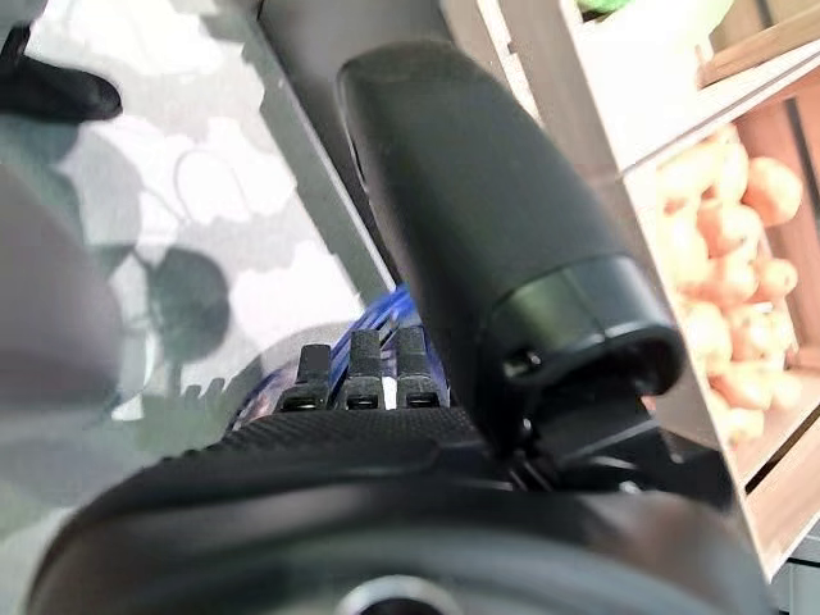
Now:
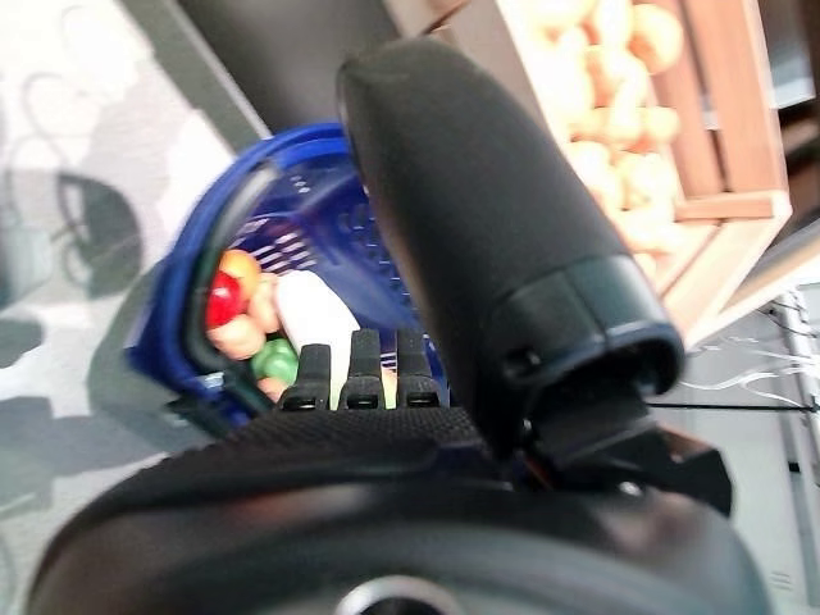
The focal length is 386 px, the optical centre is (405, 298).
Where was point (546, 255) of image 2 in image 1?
on the gripper
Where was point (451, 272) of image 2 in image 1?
on the gripper
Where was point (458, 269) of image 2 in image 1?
on the gripper
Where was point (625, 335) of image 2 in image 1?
on the gripper
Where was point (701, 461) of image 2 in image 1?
on the gripper
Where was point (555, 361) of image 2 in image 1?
on the gripper
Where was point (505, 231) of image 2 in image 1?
on the gripper
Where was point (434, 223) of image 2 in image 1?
on the gripper
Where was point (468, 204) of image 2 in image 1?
on the gripper
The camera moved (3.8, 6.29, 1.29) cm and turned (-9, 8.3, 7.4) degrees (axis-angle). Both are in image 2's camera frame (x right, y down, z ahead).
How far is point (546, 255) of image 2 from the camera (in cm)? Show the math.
Match in image 1: it moves with the camera, so can't triangulate
Estimated depth ≈ 5.2 cm
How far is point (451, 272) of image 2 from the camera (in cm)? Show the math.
Match in image 1: it moves with the camera, so can't triangulate
Estimated depth ≈ 5.9 cm
